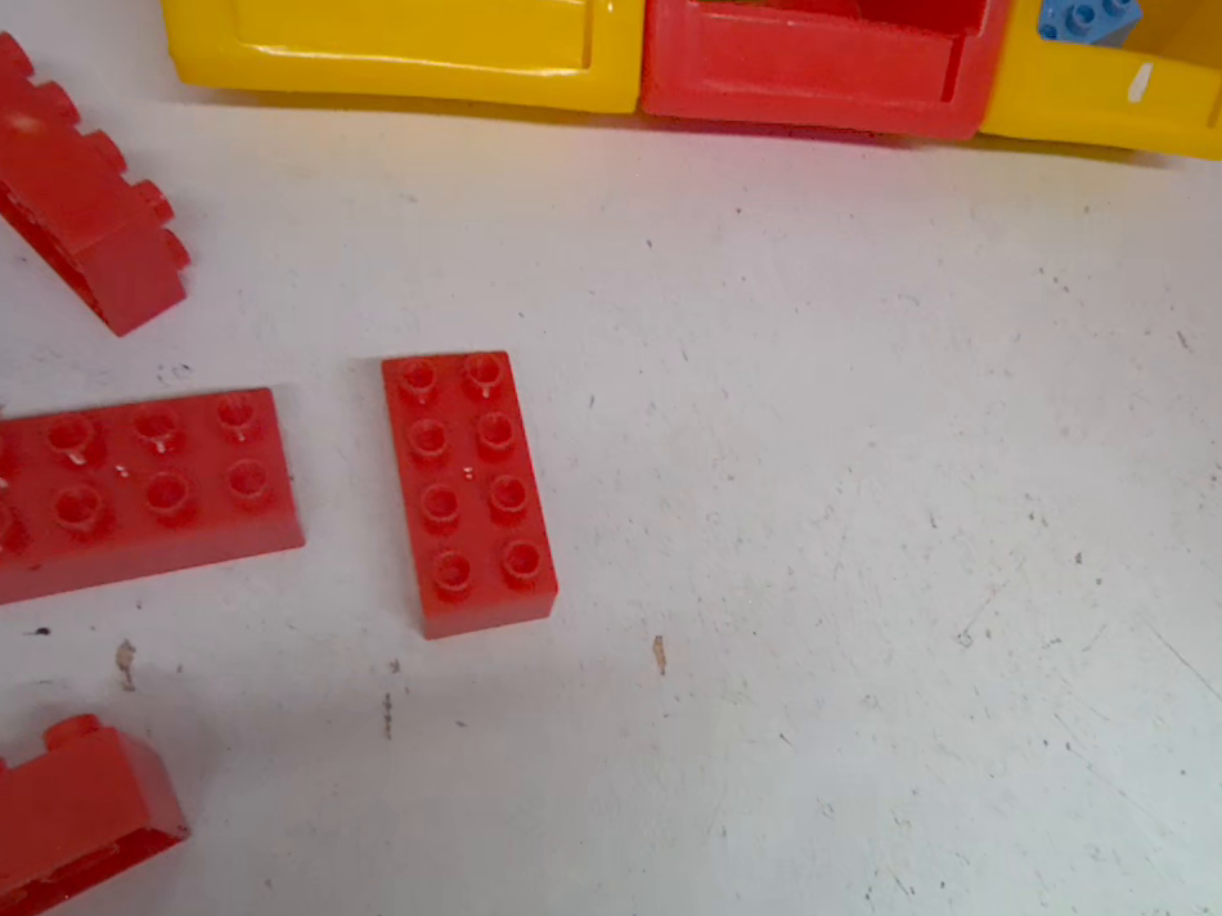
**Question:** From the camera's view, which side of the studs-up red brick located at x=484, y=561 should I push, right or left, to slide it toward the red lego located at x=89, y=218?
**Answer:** right

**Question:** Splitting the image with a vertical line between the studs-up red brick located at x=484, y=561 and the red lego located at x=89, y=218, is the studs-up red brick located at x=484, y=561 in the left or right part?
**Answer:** right

